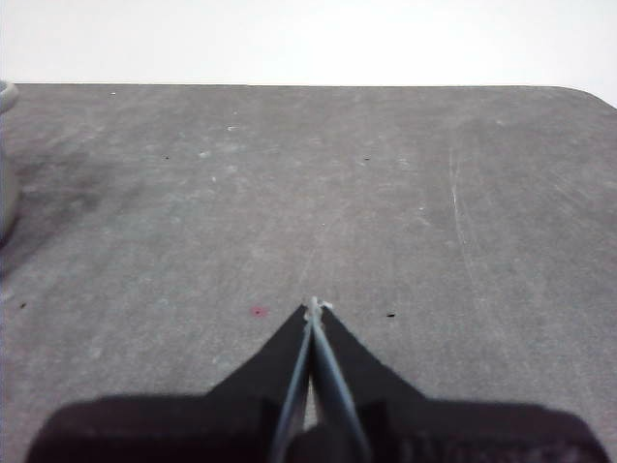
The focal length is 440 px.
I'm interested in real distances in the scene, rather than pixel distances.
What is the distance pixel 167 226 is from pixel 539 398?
0.989 feet

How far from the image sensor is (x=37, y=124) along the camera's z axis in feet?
1.891

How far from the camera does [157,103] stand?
2.118ft

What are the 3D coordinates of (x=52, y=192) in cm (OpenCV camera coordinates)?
(-24.7, -3.8, 42.9)

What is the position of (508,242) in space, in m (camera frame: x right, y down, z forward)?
(0.164, 0.009, 0.357)

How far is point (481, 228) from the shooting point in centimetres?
37.5

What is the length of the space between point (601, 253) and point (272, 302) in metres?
0.263

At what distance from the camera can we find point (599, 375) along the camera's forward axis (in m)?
0.251

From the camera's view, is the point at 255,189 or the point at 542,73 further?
the point at 542,73

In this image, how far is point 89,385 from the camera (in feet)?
0.814

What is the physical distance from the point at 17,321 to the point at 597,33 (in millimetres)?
816

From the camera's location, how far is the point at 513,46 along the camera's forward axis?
676 mm

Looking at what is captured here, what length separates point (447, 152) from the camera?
0.504 meters

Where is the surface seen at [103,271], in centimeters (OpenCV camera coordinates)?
(-15.3, 3.0, 33.0)

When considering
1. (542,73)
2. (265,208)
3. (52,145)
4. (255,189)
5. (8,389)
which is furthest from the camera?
(542,73)

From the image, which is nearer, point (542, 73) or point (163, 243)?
point (163, 243)

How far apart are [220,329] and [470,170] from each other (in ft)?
1.052

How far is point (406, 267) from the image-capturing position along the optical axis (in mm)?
332

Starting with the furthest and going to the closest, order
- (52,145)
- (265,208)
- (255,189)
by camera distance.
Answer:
(52,145), (255,189), (265,208)

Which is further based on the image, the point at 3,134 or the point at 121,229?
the point at 3,134

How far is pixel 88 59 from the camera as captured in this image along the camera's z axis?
711mm

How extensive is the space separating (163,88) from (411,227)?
0.511 metres

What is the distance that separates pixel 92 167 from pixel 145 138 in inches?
3.32
